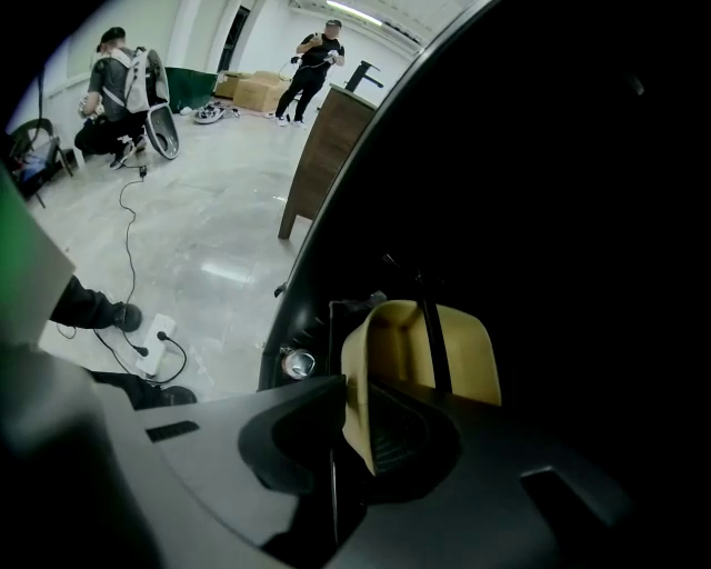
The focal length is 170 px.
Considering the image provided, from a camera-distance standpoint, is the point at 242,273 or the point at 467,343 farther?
the point at 242,273

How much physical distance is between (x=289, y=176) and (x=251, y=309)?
1193 millimetres

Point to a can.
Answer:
(298,363)

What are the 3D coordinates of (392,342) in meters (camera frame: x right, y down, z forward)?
(0.033, 0.043, 0.134)

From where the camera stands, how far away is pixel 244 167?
101.3 cm

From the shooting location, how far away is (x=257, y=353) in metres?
0.625

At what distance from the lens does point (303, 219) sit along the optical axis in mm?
1081

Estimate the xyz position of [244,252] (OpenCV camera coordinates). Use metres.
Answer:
(-0.559, -0.201, 0.774)

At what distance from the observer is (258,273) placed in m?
0.770

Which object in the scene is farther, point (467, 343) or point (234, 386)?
point (234, 386)

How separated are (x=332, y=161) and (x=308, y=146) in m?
0.110

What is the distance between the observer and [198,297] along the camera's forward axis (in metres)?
0.571

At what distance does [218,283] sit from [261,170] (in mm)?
1047

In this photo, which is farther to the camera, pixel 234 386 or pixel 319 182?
pixel 319 182

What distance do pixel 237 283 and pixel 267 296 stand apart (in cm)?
15.4

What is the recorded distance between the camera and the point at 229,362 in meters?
0.550

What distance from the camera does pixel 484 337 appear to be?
0.129 m

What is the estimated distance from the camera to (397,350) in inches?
5.25
